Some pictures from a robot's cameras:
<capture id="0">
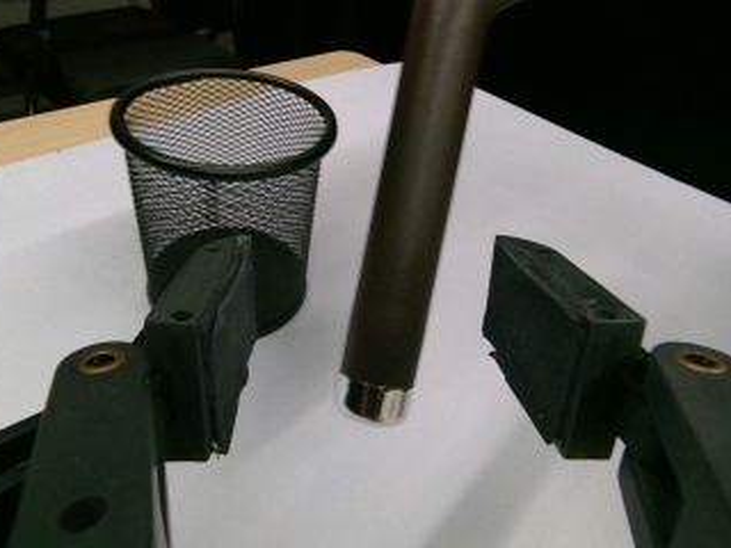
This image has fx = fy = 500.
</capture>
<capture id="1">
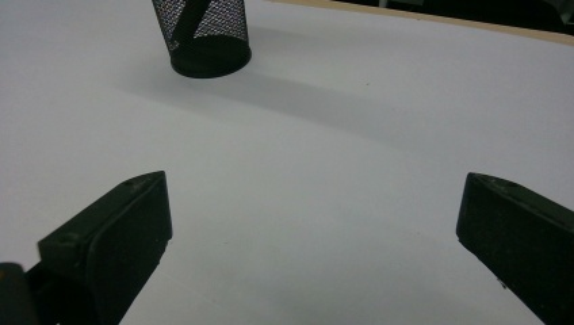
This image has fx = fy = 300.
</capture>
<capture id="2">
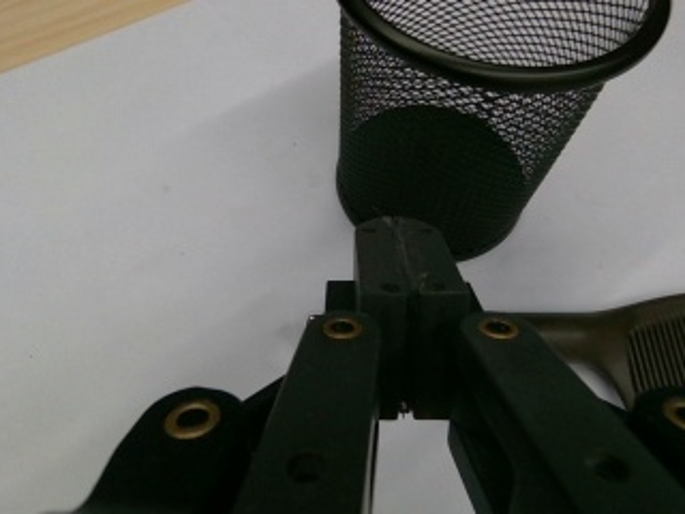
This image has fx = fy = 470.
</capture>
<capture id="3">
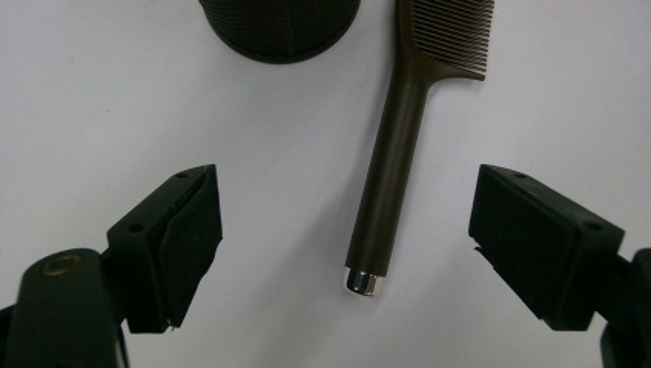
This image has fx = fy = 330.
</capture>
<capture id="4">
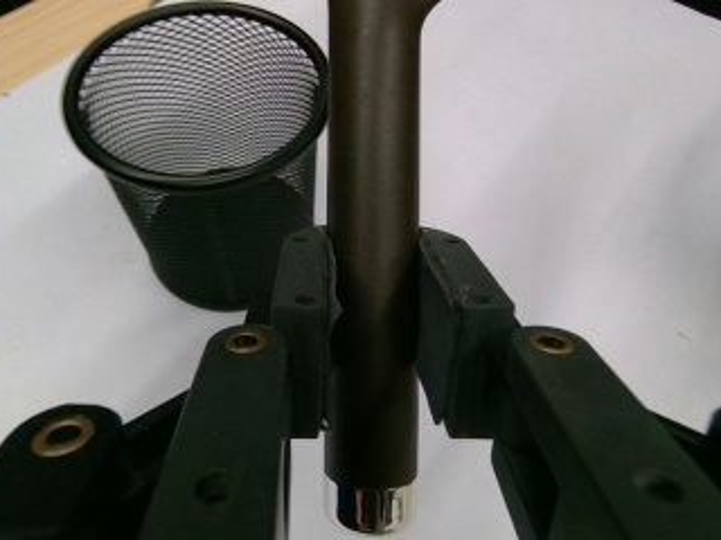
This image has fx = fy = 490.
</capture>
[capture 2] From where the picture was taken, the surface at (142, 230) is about 19.6 cm away.
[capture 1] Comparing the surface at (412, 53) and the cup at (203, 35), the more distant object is the surface at (412, 53).
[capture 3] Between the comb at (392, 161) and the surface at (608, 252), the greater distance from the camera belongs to the comb at (392, 161).
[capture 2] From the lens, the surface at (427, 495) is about 15.1 cm away.
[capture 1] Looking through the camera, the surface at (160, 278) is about 15.0 cm away.
